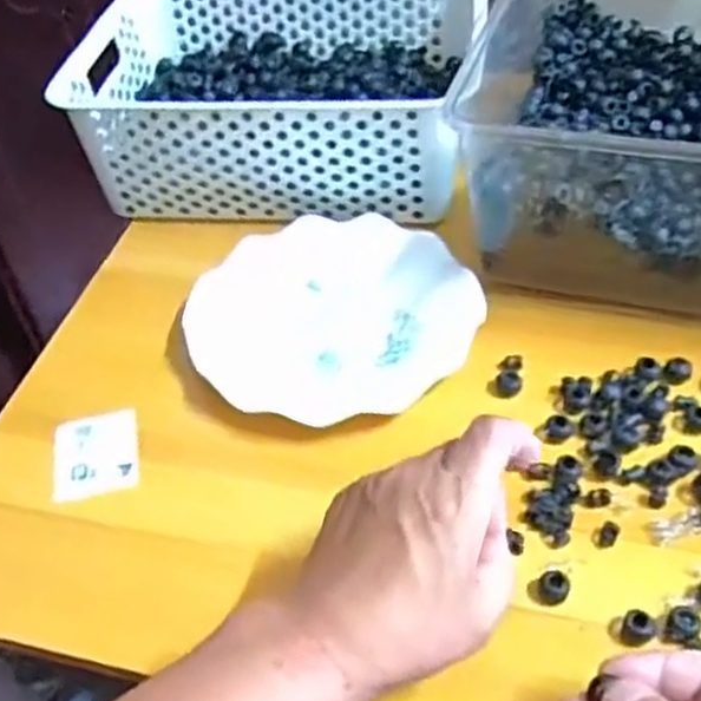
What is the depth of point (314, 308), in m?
0.58
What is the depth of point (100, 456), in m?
0.54
